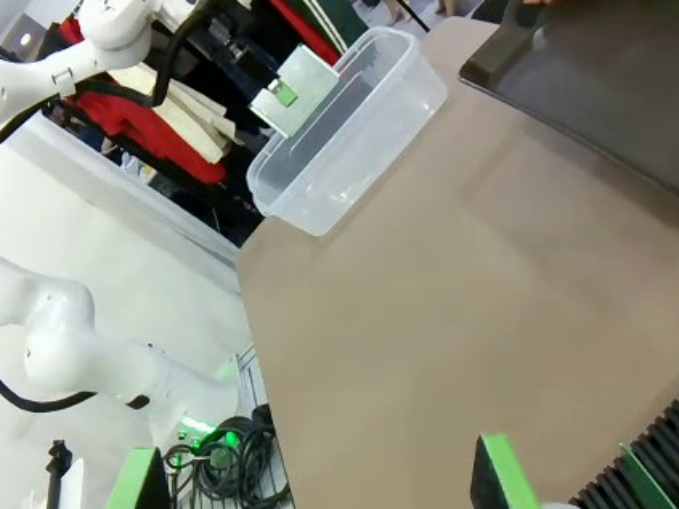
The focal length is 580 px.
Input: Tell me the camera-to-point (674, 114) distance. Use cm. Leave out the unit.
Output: 41.7
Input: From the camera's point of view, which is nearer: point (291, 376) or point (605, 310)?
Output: point (605, 310)
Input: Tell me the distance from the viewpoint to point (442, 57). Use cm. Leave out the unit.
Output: 91.2
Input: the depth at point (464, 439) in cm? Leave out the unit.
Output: 46.8
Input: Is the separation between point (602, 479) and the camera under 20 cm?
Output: nope
